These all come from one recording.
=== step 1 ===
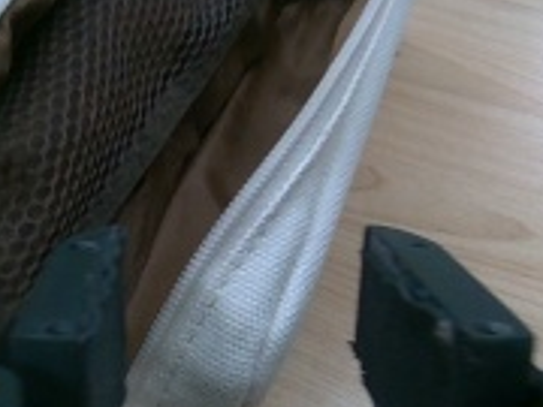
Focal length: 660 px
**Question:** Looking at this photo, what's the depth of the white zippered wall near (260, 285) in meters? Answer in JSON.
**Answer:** {"estimate_m": 0.087}

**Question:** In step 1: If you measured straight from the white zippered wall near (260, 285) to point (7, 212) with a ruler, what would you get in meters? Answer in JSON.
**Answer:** {"estimate_m": 0.057}

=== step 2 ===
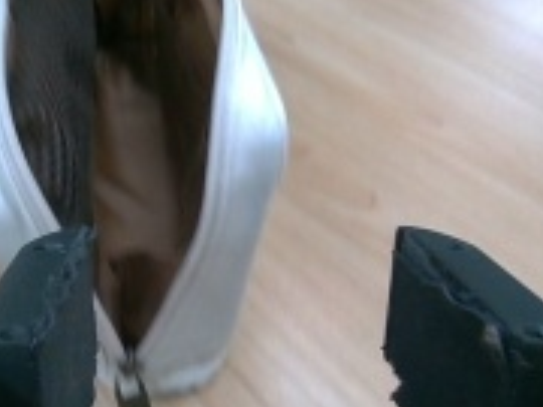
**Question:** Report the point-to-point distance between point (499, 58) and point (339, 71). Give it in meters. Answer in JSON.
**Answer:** {"estimate_m": 0.083}

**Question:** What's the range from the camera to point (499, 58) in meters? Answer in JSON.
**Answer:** {"estimate_m": 0.358}

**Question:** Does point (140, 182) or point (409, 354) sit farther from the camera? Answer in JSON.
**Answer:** {"estimate": "point (140, 182)"}

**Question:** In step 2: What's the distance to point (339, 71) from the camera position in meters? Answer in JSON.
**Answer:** {"estimate_m": 0.347}

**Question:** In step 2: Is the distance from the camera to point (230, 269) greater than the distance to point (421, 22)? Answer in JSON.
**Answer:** {"estimate": false}

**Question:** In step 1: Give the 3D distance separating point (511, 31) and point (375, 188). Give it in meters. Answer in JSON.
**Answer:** {"estimate_m": 0.099}

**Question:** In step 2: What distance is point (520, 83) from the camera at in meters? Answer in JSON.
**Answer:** {"estimate_m": 0.342}

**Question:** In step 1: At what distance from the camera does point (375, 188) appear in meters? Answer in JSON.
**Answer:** {"estimate_m": 0.235}

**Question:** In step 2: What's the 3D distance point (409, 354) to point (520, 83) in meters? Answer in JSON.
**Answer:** {"estimate_m": 0.281}

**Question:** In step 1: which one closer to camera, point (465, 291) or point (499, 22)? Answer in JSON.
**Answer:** {"estimate": "point (465, 291)"}

